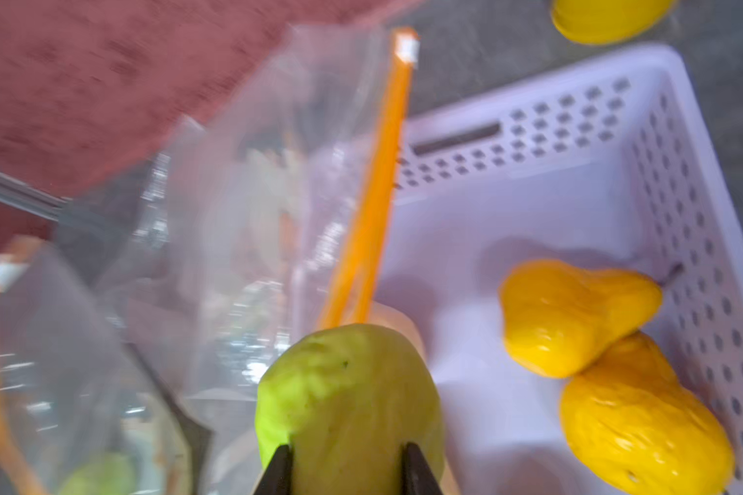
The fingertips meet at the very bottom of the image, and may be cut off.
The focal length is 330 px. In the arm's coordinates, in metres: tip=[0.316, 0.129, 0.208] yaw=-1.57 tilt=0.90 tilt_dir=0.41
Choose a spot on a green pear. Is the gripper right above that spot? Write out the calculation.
Green pear: at (345, 384)
Where the gripper would land: (351, 467)
Offset right in the image ≈ 0.002 m
Offset up in the image ≈ 0.021 m
Image right, in the arm's axes = (cos(yaw), sin(yaw)) = (cos(-1.57), sin(-1.57)) = (0.001, -1.000)
Image up, in the arm's axes = (-sin(yaw), cos(yaw)) = (1.000, 0.001)
Move = offset right · image right + offset up · image up = 0.002 · (0.001, -1.000) + 0.021 · (1.000, 0.001) = (0.021, -0.002) m
Target = tip + move = (0.316, 0.129) + (0.021, -0.002) = (0.337, 0.127) m
Length of the move = √(0.021² + (-0.002)²) = 0.021 m
Lined up (within 0.02 m)? 0.021 ≥ 0.02, so no
